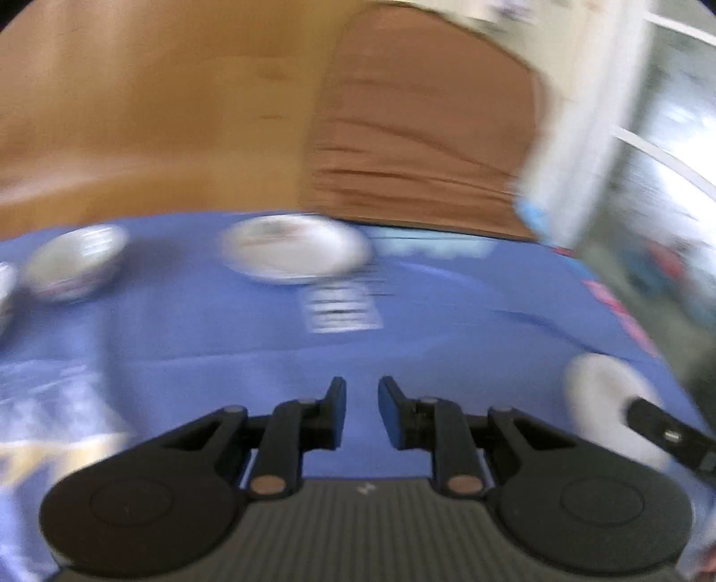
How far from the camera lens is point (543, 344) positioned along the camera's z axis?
0.27 m

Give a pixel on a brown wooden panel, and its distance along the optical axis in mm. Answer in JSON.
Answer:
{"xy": [425, 134], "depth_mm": 419}

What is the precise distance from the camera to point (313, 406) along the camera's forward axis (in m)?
0.10

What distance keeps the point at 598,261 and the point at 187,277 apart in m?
0.67

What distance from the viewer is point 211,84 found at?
12.04 inches

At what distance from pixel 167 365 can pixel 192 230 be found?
184 millimetres

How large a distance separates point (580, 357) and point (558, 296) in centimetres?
10.0

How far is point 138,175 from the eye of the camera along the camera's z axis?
33.8 centimetres

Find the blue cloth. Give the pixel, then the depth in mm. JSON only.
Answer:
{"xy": [448, 323], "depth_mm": 268}

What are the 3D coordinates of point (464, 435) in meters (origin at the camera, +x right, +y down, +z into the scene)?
(0.025, 0.032, 0.077)

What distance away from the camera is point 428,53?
33.4 cm

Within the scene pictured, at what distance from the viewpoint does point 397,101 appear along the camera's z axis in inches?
14.83

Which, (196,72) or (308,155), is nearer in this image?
(196,72)

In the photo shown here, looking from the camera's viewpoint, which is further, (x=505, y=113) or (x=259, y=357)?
(x=505, y=113)

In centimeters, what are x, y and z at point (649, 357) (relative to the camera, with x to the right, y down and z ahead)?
(33.5, 6.0, 28.5)

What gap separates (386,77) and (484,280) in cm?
28.3

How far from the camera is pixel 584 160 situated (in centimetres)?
49.1

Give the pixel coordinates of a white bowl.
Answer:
(74, 264)

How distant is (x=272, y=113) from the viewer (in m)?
0.36

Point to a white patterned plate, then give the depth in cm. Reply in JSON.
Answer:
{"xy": [296, 253], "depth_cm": 31.1}

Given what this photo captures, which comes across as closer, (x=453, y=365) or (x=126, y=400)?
(x=126, y=400)
